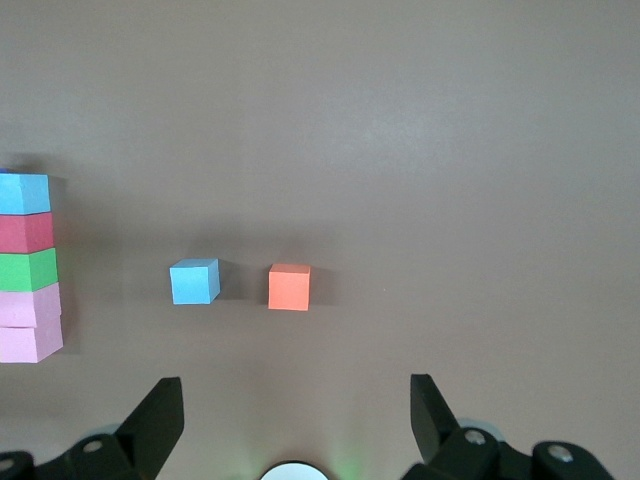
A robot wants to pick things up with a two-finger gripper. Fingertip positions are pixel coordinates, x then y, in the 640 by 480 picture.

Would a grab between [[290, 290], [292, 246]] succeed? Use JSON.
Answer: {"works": false, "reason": "finger_hits_object"}

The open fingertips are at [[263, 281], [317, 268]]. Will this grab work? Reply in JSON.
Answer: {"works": true}

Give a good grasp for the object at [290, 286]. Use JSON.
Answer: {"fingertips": [[266, 284], [315, 286]]}

